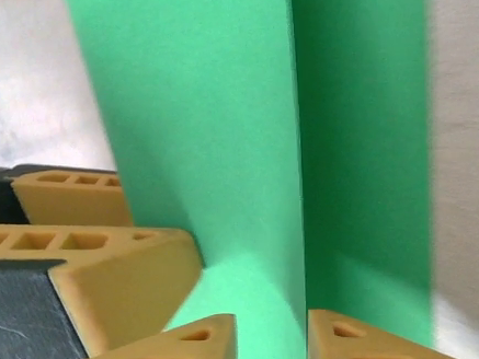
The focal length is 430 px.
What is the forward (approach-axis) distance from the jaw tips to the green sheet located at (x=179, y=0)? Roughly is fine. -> Roughly 4 cm
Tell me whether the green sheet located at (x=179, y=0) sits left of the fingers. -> Yes
